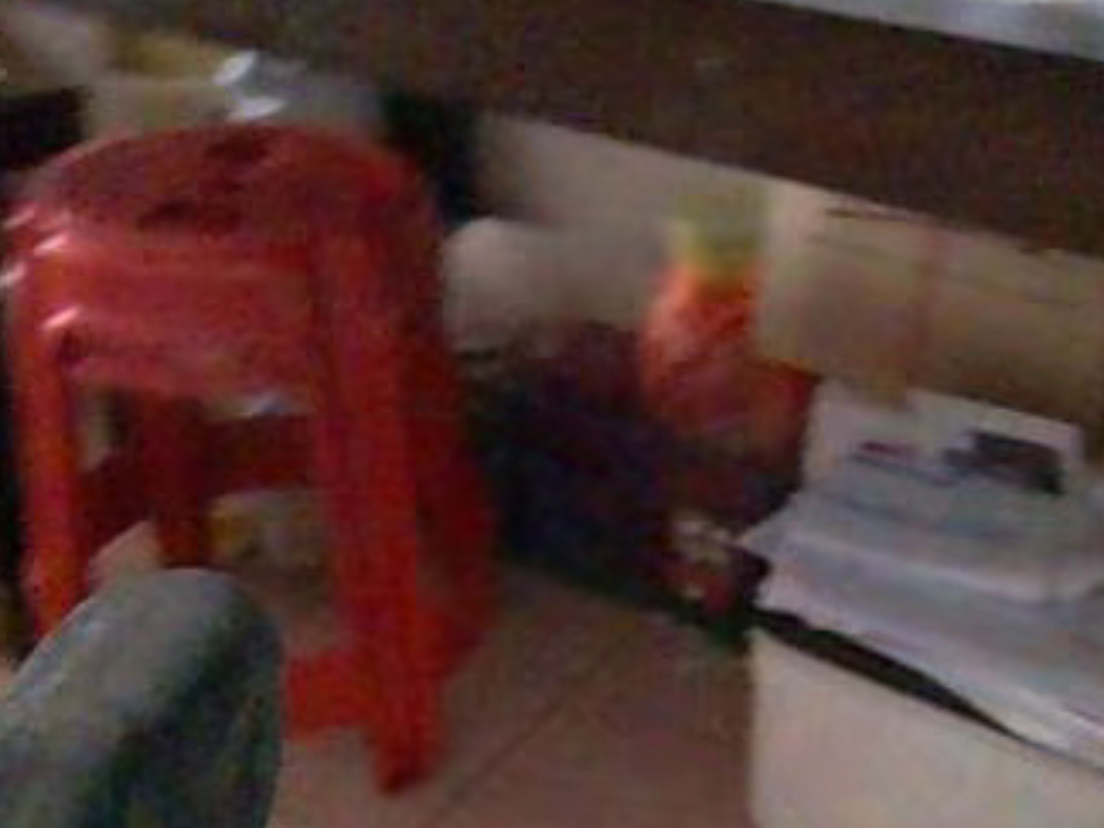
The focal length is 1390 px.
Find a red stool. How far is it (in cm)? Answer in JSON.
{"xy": [230, 356], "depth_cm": 93.0}
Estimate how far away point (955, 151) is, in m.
0.53
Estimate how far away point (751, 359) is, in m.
1.20
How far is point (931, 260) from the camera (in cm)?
107.2
